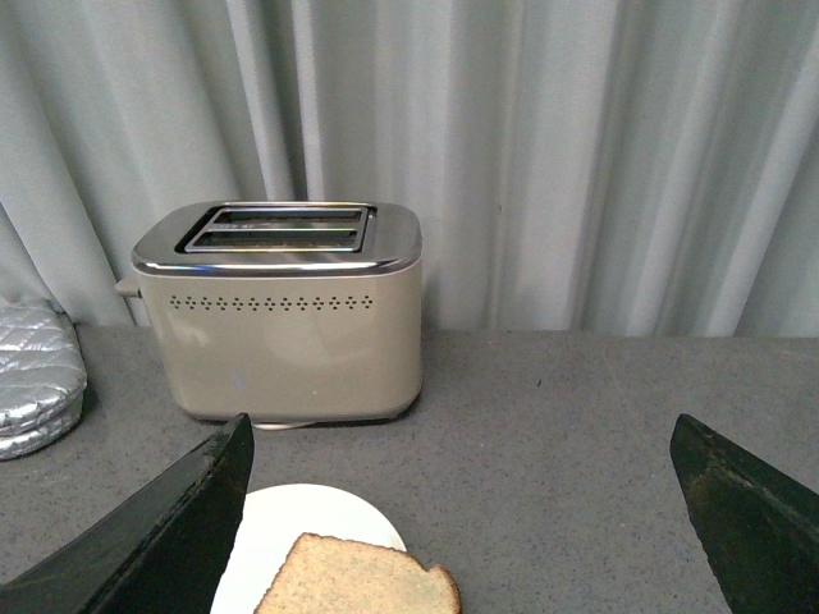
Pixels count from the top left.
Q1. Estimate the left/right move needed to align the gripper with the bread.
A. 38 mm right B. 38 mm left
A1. B

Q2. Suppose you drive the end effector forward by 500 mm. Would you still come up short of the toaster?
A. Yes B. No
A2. B

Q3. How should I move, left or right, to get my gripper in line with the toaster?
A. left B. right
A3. A

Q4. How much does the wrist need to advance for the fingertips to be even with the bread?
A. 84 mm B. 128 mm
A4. B

